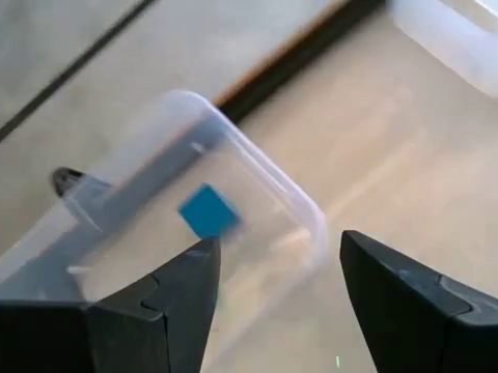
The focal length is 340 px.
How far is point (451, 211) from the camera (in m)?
0.226
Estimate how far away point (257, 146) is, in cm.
27.4
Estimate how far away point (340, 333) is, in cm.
22.9
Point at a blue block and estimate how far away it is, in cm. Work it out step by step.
Location: (209, 213)
Edges: (191, 195), (225, 233)
Size in pixels = sqrt((225 - 191)**2 + (233 - 195)**2) = 51 px
Physical size ~ 3.8 cm
Distance from the camera = focal length * physical size / size in pixels = 340 * 3.8 / 51 = 25.3 cm
